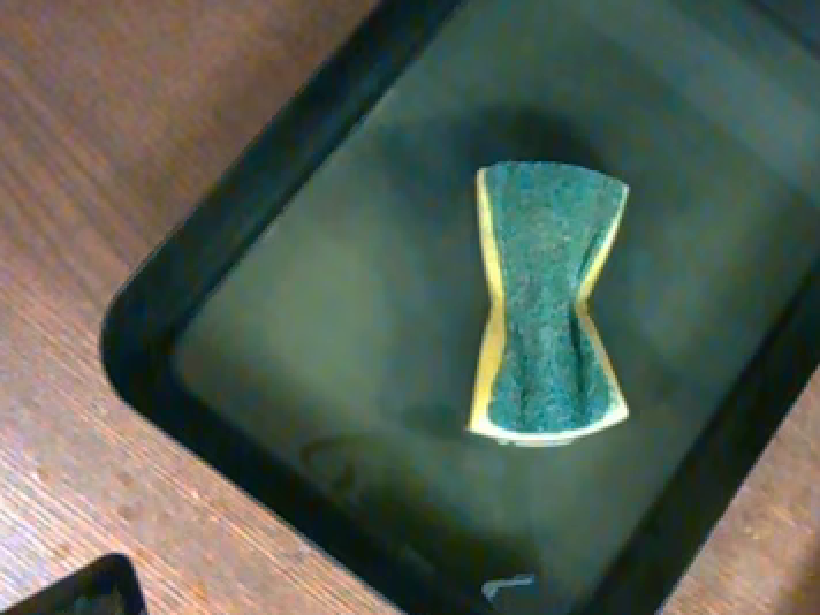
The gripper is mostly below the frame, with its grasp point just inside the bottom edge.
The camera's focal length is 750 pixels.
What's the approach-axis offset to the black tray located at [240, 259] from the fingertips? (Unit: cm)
17.6
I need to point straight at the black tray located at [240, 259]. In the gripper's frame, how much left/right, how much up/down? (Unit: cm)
9.8 left, 2.1 down
